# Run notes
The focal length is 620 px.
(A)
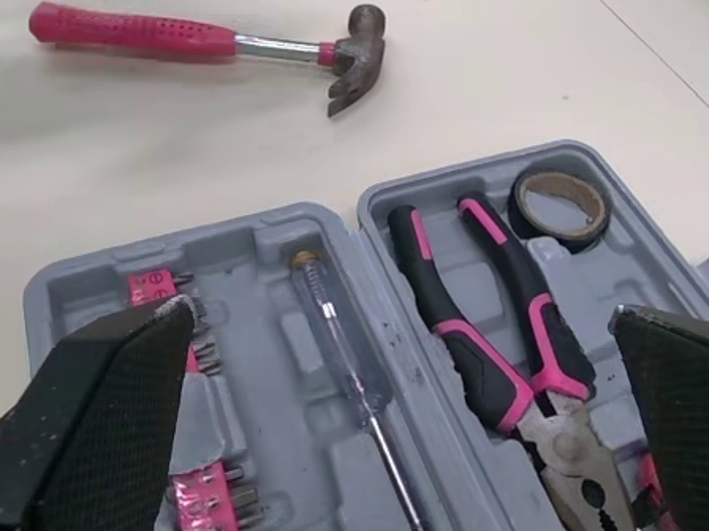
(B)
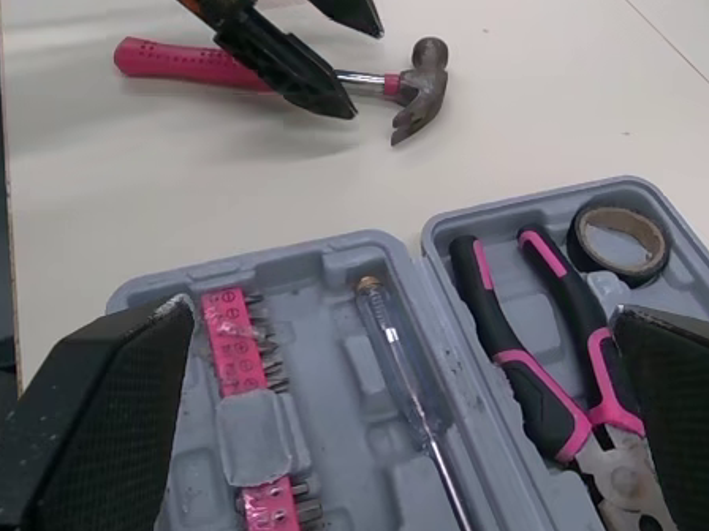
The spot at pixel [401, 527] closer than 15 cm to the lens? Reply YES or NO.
NO
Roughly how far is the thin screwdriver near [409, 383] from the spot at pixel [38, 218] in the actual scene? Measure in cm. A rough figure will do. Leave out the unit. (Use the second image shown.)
19
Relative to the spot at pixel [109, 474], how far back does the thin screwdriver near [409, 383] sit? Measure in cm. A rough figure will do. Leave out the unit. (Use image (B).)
16
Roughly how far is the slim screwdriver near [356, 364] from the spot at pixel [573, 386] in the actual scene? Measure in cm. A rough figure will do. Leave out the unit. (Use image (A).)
8
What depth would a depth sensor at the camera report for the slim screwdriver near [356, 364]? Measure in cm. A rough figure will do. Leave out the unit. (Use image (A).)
22
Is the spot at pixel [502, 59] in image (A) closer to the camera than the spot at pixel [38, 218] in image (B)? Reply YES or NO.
NO
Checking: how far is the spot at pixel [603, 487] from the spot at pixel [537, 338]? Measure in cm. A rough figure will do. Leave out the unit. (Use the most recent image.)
6
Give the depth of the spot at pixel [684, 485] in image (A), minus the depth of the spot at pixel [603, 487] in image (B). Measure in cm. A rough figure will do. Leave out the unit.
-13
